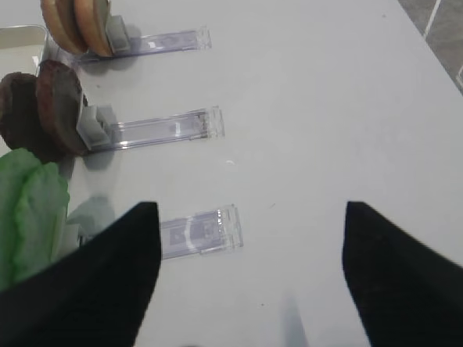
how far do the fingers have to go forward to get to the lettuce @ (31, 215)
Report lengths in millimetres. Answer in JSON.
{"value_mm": 91}

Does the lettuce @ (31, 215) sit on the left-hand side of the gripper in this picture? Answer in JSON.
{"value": true}

